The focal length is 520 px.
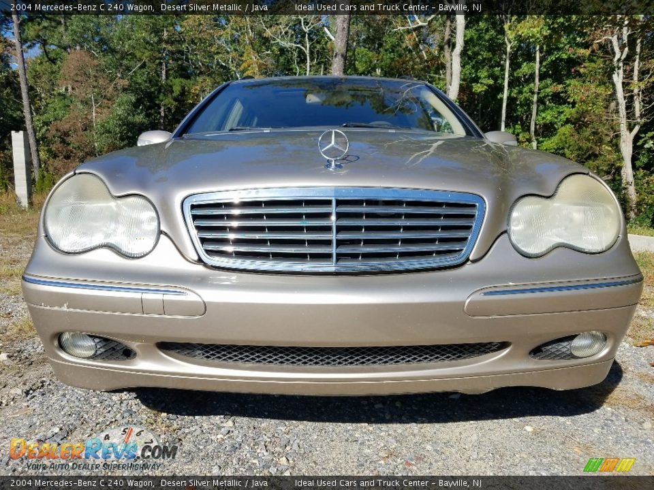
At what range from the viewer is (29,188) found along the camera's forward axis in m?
10.6

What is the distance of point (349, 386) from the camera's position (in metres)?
1.71

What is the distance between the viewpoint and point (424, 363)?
1.75 meters

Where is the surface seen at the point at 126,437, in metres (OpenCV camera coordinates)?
(-0.74, 0.71, 1.90)

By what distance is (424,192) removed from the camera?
5.80 feet

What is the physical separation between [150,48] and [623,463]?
43673 millimetres

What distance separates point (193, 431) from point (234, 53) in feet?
107

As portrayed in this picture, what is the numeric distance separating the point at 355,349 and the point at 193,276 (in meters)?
0.59

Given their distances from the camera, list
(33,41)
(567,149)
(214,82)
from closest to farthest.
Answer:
(567,149)
(214,82)
(33,41)

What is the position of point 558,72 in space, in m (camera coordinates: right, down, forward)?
(13.16, -9.80, 29.31)

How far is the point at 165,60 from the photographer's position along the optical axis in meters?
40.8

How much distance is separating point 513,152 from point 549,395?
3.64ft

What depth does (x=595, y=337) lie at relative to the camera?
1840mm

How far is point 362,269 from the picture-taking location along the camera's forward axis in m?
1.69

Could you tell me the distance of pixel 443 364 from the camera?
5.74ft

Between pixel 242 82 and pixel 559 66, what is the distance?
30.3m

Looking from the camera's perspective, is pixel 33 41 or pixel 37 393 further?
pixel 33 41

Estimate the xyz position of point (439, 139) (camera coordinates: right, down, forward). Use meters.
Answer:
(0.54, -0.50, 2.47)

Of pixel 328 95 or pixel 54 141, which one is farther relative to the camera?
pixel 54 141

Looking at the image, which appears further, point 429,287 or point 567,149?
point 567,149

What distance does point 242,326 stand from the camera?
5.32 feet

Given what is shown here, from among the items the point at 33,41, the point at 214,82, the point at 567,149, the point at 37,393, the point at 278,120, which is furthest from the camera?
the point at 33,41

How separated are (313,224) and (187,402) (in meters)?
1.02
